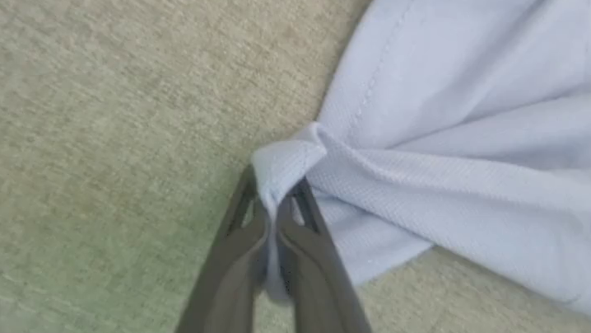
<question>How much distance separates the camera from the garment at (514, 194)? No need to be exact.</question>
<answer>0.13 m</answer>
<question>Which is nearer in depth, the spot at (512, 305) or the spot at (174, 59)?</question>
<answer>the spot at (174, 59)</answer>
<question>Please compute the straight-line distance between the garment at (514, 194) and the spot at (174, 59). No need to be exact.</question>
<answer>0.11 m</answer>
